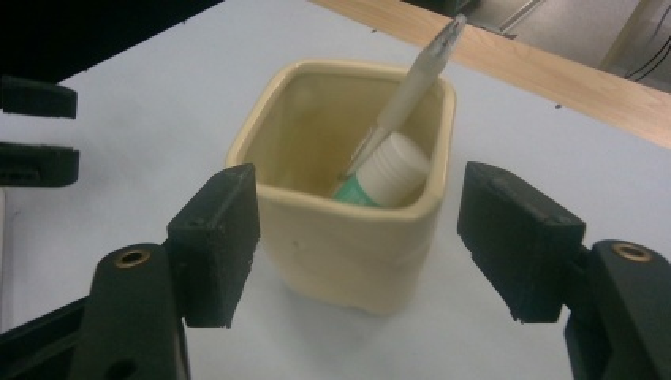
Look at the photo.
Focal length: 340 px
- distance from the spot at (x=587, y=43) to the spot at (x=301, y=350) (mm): 1905
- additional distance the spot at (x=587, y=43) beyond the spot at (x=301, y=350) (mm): 1326
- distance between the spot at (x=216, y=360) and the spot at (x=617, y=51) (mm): 1646
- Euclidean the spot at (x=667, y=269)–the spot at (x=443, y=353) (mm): 142
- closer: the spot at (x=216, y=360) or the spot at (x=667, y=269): spot at (x=667, y=269)
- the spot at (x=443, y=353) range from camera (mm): 184
